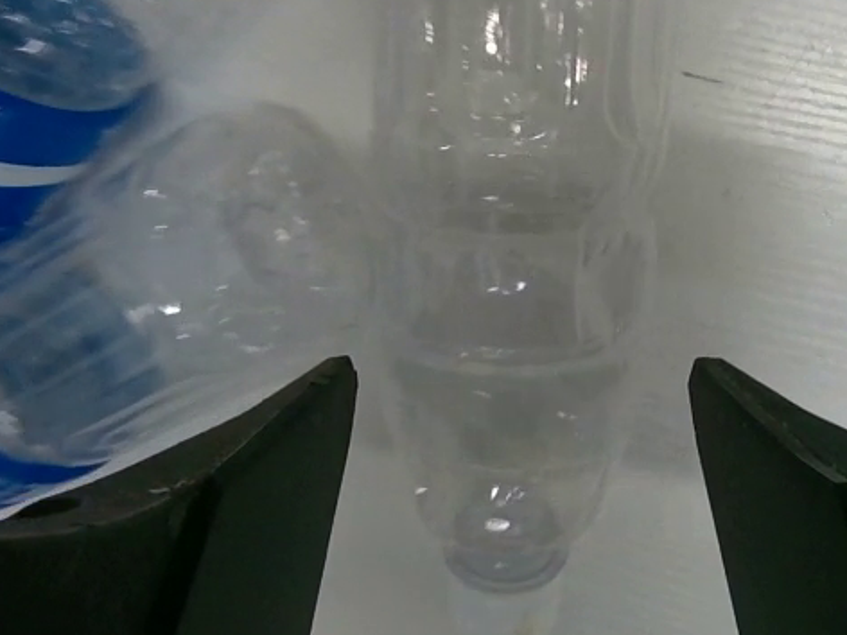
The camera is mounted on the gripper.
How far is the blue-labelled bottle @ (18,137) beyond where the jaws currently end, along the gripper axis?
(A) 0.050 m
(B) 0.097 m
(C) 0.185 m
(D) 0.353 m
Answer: A
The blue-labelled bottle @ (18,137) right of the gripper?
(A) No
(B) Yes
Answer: A
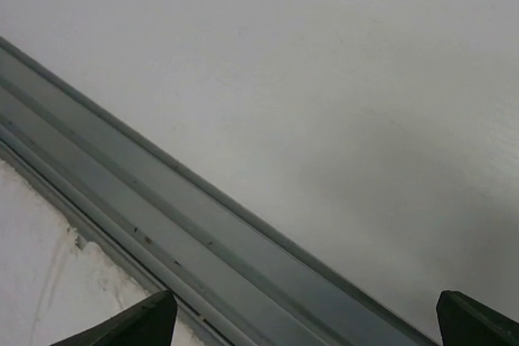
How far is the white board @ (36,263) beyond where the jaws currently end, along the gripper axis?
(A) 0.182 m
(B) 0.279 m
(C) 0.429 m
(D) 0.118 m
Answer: D
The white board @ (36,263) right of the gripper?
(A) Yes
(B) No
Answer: B
